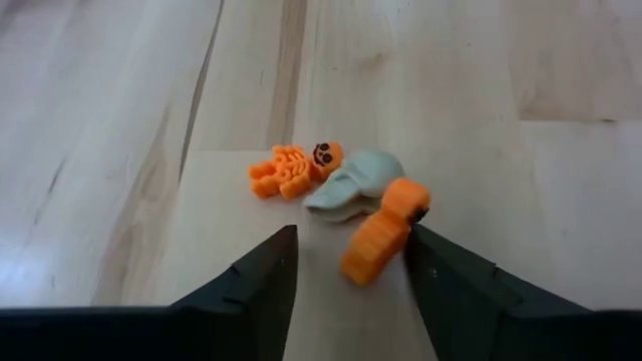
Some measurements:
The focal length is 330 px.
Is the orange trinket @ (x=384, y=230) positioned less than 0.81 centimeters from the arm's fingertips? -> no
